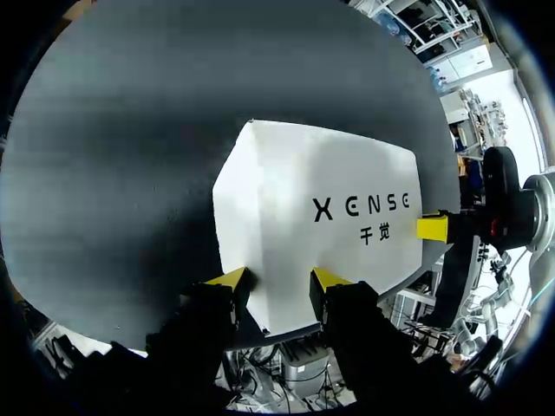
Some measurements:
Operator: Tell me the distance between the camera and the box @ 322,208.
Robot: 111 mm
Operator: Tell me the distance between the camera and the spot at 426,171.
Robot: 258 mm
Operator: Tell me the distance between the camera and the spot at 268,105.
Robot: 153 mm
